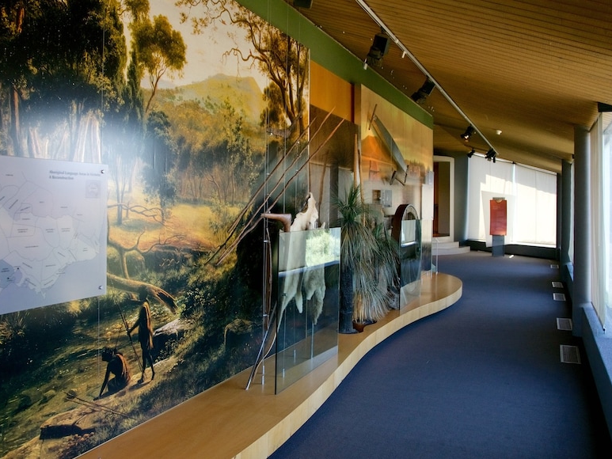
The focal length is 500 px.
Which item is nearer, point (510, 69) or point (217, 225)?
point (217, 225)

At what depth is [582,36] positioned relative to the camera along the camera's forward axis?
11.7ft

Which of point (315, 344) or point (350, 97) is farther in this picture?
point (350, 97)

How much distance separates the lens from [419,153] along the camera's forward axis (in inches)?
423

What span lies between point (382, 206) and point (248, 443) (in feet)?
18.8

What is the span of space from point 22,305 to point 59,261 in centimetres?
29

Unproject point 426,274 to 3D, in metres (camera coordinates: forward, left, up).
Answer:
(9.27, -2.21, -0.82)

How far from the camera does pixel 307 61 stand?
5481mm

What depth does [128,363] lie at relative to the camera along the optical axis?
10.3ft

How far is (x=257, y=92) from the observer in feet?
14.9

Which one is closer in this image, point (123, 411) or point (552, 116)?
point (123, 411)

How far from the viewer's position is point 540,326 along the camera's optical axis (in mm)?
7202

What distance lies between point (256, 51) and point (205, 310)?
2314 millimetres

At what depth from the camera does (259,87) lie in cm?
457

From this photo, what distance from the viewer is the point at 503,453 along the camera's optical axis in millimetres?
3362

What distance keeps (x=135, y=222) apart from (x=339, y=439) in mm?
2063

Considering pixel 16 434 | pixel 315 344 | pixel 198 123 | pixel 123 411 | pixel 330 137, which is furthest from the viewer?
pixel 330 137

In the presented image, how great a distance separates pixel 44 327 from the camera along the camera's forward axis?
2.58 metres

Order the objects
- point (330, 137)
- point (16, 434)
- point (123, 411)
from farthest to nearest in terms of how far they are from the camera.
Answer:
point (330, 137) > point (123, 411) > point (16, 434)

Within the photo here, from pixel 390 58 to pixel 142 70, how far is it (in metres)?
4.74

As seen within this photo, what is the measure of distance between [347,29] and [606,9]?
3401 mm

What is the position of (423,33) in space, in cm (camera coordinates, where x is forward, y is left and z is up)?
(504, -117, 195)

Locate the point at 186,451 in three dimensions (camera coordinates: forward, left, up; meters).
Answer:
(2.90, 0.69, -1.28)
